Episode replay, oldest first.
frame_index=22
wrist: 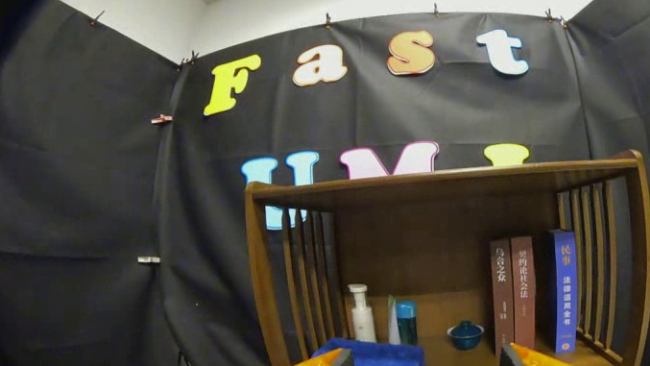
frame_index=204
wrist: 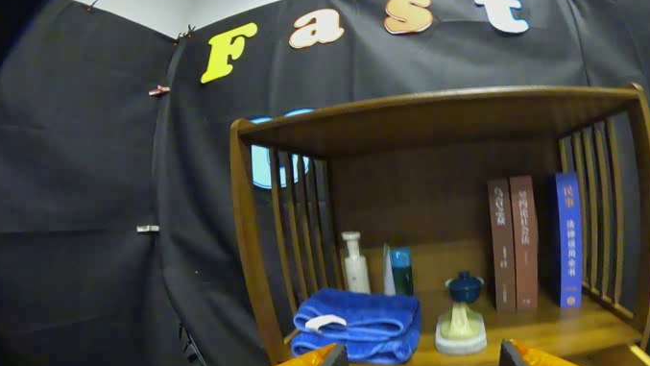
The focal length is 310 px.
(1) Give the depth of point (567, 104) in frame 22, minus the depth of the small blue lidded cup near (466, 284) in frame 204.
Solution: 408 millimetres
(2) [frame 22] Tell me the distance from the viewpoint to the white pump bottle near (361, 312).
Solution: 574 millimetres
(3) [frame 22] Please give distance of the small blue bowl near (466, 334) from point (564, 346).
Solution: 202 millimetres
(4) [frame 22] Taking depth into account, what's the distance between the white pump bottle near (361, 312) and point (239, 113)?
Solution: 1090 millimetres
